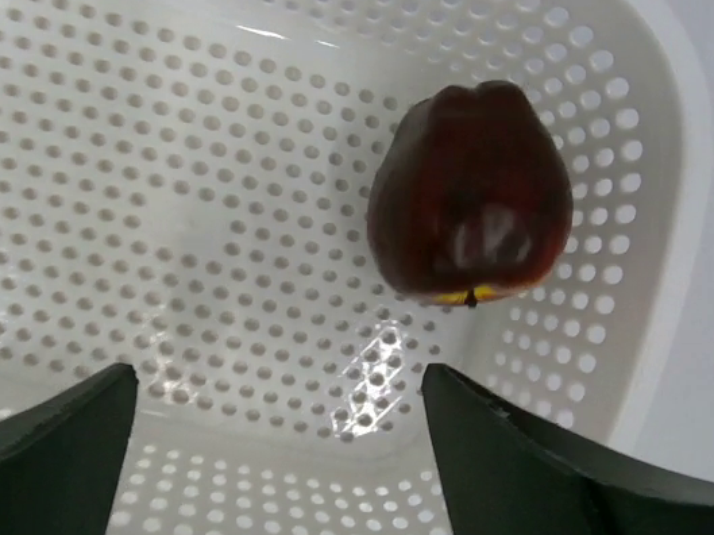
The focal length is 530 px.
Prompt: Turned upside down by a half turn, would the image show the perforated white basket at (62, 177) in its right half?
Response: yes

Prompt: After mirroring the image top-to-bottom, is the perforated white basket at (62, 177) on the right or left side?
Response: left

